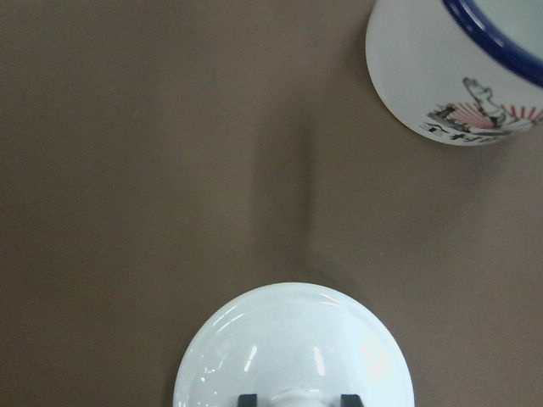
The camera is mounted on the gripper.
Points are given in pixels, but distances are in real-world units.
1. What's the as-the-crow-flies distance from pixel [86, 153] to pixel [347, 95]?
~13.7 cm
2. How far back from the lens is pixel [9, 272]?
20.2 cm.
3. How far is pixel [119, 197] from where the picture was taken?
It's roughly 20.1 cm from the lens.
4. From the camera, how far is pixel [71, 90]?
It's roughly 20.4 cm from the lens.
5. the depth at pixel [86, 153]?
It's roughly 20.3 cm from the lens.
